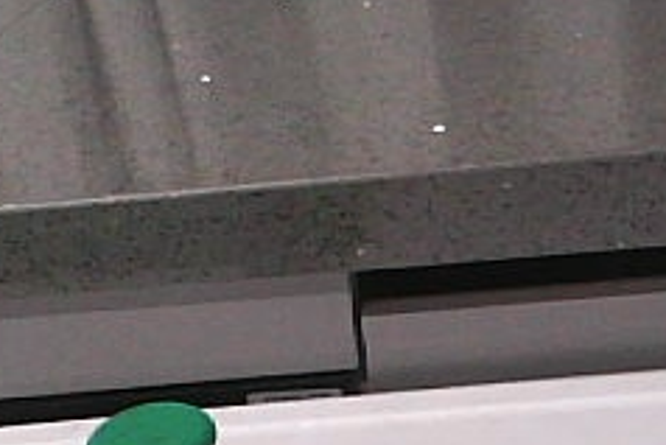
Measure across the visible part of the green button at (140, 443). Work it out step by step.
True span ≈ 3.7 cm
Edge pixels: (88, 443), (214, 443)
Apparent span = 214 - 88 = 126 px
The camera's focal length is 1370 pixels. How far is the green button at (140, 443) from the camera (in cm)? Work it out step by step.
Depth = focal length * true span / apparent span = 1370 * 3.7 / 126 = 40.2 cm
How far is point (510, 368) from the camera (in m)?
0.569
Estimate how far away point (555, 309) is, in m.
0.563
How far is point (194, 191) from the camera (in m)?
0.532
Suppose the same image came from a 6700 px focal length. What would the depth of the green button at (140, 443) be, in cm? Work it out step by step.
Depth = focal length * true span / apparent span = 6700 * 3.7 / 126 = 196.7 cm
